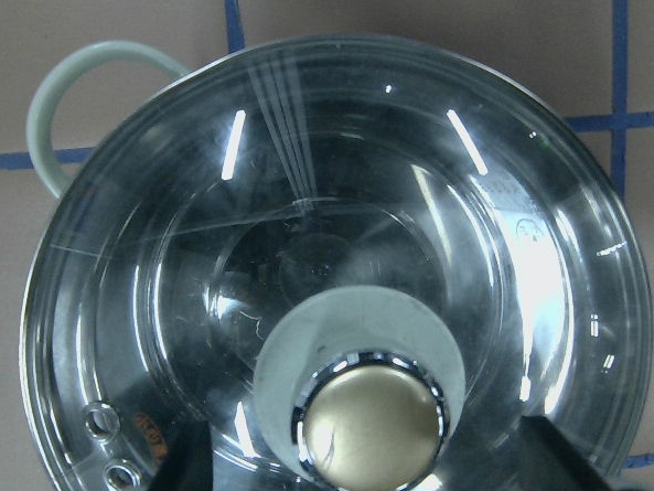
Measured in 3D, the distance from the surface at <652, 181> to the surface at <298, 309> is 29 centimeters.
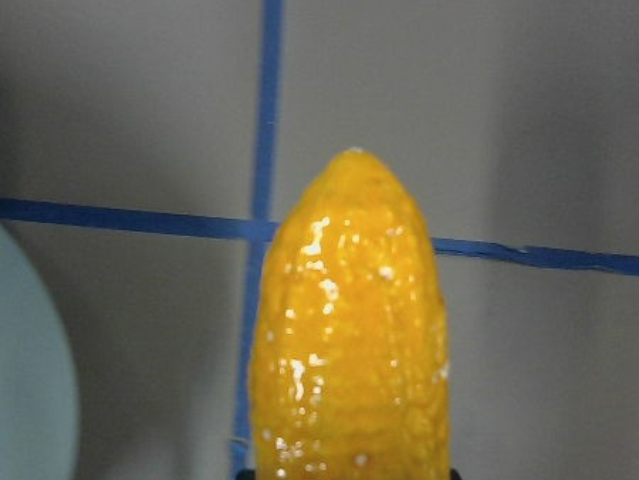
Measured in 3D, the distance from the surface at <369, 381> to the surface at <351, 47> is 22 centimeters.
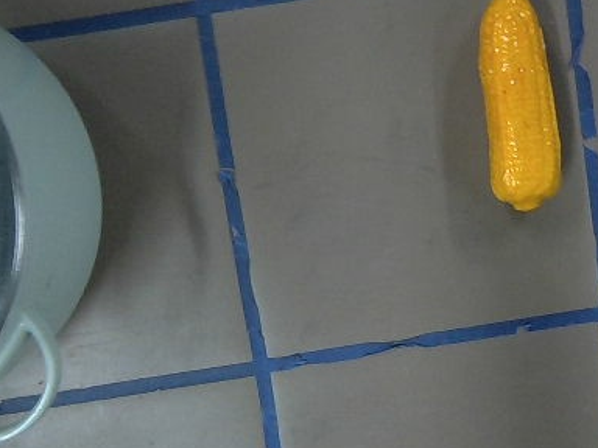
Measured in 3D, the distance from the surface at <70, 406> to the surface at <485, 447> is 28 centimeters.
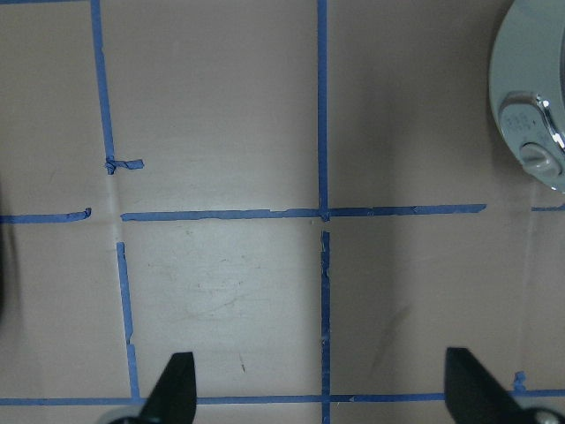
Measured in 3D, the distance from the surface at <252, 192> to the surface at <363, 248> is 14 centimeters.
